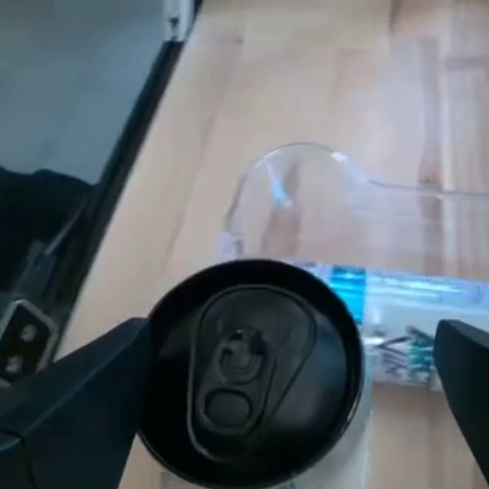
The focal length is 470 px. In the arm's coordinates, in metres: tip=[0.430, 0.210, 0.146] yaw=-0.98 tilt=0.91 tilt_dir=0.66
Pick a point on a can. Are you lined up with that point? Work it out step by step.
Can: pixel (256, 422)
Where the gripper would land if it went straight down: (300, 338)
Offset right in the picture ≈ -0.009 m
Offset up in the picture ≈ -0.019 m
Picture right, in the arm's axes = (cos(yaw), sin(yaw)) = (cos(-0.98), sin(-0.98)) = (0.557, -0.830)
Picture up, in the arm's axes = (-sin(yaw), cos(yaw)) = (0.830, 0.557)
Move = offset right × picture right + offset up × picture up = -0.009 × (0.557, -0.830) + (-0.019) × (0.830, 0.557) = (-0.021, -0.003) m
Target = tip + move = (0.430, 0.210) + (-0.021, -0.003) = (0.409, 0.207) m
Length of the move = √((-0.021)² + (-0.003)²) = 0.021 m
Lined up (within 0.02 m)? 0.021 ≥ 0.02, so no
